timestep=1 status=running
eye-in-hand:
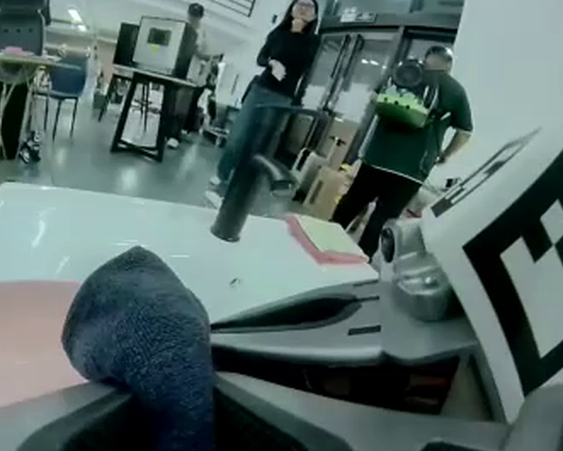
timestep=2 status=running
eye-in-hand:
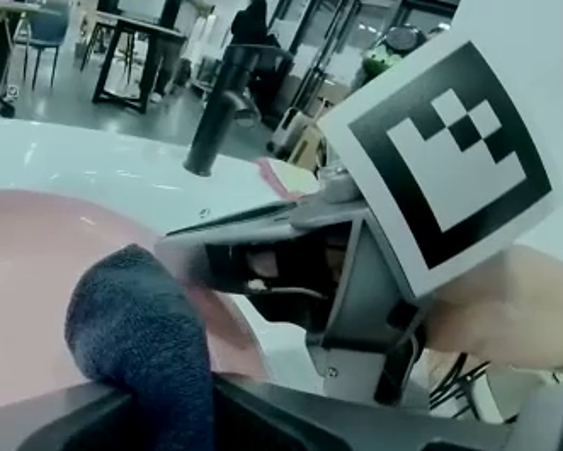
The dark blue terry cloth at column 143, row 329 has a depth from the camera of 8 cm.
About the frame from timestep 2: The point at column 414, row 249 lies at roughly 9 cm from the camera.
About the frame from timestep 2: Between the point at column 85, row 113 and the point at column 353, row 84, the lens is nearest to the point at column 85, row 113.
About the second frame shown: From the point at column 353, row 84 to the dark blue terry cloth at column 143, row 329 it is 425 cm.
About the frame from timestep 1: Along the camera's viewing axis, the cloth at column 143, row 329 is 8 cm out.
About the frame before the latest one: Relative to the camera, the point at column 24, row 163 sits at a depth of 108 cm.
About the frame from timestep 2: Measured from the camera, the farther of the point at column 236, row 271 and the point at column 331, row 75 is the point at column 331, row 75.
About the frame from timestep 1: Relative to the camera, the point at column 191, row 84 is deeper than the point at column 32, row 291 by 188 cm.
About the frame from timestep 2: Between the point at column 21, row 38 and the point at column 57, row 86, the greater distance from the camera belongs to the point at column 57, row 86.
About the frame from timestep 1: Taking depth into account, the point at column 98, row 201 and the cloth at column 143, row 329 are 27 cm apart.
